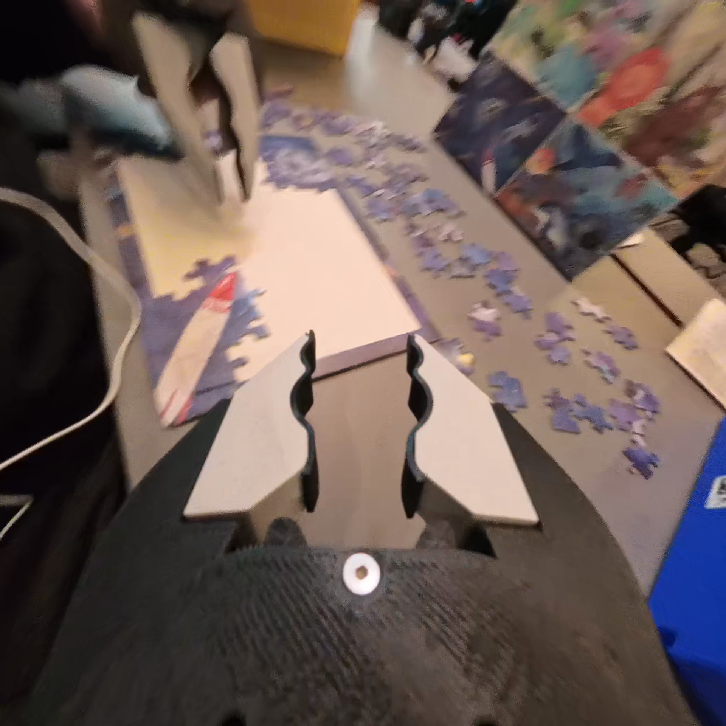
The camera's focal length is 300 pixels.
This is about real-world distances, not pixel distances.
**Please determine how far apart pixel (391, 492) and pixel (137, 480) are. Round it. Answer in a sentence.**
The vector from pixel (391, 492) to pixel (137, 480) has a length of 14 centimetres.

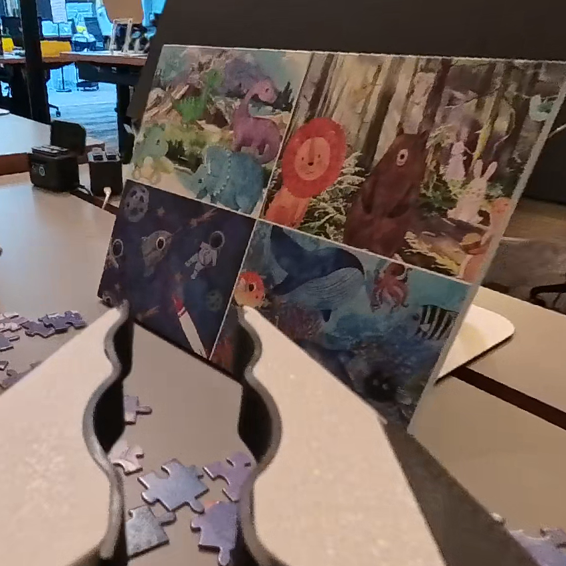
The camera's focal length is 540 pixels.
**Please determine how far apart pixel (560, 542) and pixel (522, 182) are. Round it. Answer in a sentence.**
The vector from pixel (560, 542) to pixel (522, 182) has a length of 18 centimetres.

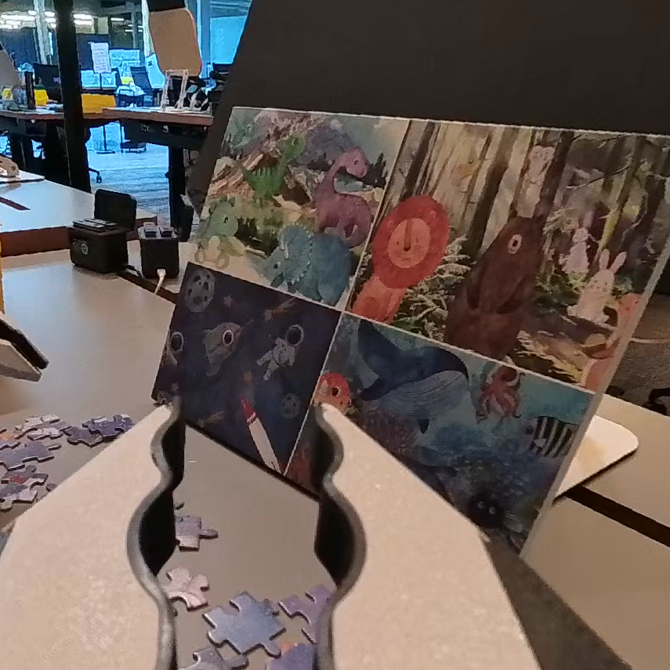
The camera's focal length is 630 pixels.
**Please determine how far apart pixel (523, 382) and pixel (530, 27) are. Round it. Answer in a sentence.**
The vector from pixel (523, 382) to pixel (530, 27) has a length of 19 centimetres.

